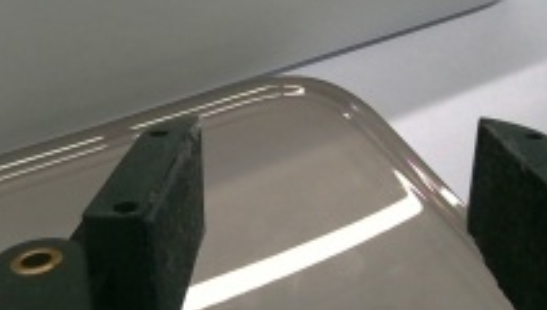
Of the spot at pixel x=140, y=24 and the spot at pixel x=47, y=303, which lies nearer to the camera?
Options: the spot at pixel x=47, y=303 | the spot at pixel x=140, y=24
the spot at pixel x=47, y=303
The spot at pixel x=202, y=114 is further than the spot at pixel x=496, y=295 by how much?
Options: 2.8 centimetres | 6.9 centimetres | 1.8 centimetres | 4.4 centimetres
4.4 centimetres
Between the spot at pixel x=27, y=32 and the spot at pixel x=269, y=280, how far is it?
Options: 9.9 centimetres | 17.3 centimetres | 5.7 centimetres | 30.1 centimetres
9.9 centimetres
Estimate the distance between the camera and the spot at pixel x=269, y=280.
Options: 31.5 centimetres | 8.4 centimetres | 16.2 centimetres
16.2 centimetres
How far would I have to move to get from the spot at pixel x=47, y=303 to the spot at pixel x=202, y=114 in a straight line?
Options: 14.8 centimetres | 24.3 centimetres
14.8 centimetres
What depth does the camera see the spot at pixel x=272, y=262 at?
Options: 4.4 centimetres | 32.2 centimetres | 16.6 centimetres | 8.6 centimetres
16.6 centimetres
